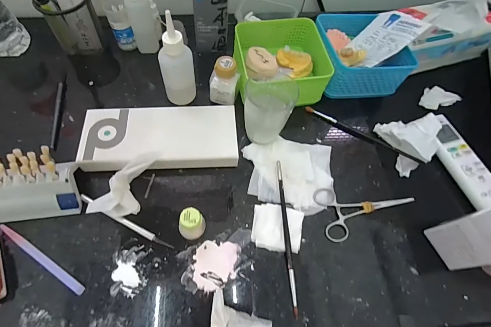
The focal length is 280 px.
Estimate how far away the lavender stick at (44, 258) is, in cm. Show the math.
Opposite edges: (0, 224), (83, 292)
Actual size across the view ~ 12.9 cm
Size in pixels = sqrt((83 - 0)**2 + (292 - 224)**2) = 107 px
Distance from the camera = focal length * actual size / size in pixels = 280 * 12.9 / 107 = 33.8 cm
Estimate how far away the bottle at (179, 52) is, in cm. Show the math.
Opposite edges: (165, 11), (187, 105)
Actual size across the view ~ 13.6 cm
Size in pixels = sqrt((187 - 165)**2 + (105 - 11)**2) = 97 px
Distance from the camera = focal length * actual size / size in pixels = 280 * 13.6 / 97 = 39.3 cm
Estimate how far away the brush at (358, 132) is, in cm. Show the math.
Opposite edges: (305, 109), (424, 164)
Actual size across the view ~ 19.9 cm
Size in pixels = sqrt((424 - 305)**2 + (164 - 109)**2) = 131 px
Distance from the camera = focal length * actual size / size in pixels = 280 * 19.9 / 131 = 42.5 cm
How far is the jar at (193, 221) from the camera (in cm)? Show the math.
Opposite edges: (191, 206), (191, 240)
Actual size across the view ~ 4.1 cm
Size in pixels = 240 - 206 = 34 px
Distance from the camera = focal length * actual size / size in pixels = 280 * 4.1 / 34 = 33.8 cm
